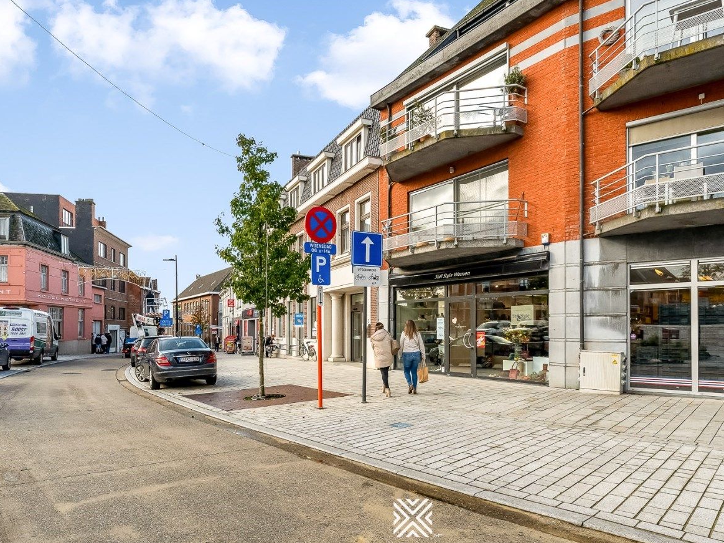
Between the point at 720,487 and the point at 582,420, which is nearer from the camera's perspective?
the point at 720,487

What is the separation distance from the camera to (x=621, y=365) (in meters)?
11.1

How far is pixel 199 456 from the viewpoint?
6.98 metres

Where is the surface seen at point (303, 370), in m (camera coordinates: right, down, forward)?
(-1.99, 3.47, 19.58)

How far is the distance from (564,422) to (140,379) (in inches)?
533

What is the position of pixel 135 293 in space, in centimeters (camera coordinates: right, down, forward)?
(-2667, 259, 6828)

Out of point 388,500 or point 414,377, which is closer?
point 388,500

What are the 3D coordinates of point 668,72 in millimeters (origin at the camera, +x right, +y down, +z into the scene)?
(5911, -3834, 10054)

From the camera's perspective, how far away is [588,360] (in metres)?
11.5

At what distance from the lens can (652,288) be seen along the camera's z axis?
10984 mm

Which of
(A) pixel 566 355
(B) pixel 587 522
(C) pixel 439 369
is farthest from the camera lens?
(C) pixel 439 369

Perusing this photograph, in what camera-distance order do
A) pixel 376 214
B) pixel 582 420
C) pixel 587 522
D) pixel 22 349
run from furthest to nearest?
1. pixel 22 349
2. pixel 376 214
3. pixel 582 420
4. pixel 587 522

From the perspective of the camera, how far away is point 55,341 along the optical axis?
33.5 meters

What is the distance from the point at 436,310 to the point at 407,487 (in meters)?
11.1

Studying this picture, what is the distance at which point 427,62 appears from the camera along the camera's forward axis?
16.6 meters

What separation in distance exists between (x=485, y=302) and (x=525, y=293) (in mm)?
1419

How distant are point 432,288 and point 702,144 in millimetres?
8446

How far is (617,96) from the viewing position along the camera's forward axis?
36.4ft

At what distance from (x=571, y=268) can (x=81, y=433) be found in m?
9.90

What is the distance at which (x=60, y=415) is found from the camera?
35.3ft

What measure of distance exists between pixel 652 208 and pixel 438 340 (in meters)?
7.79

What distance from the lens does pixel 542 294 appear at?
12897mm

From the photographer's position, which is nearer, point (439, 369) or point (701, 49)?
point (701, 49)
